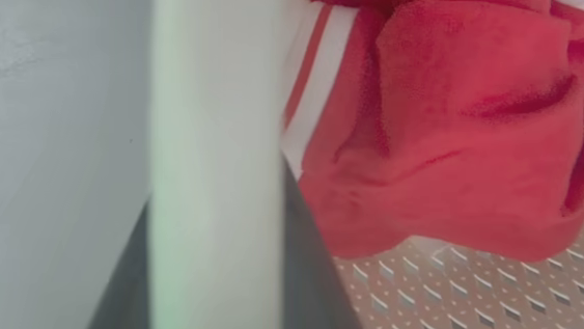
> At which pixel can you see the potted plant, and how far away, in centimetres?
There isn't a potted plant in this view.
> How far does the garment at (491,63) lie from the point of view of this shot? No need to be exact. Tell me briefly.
Its depth is about 16 centimetres.
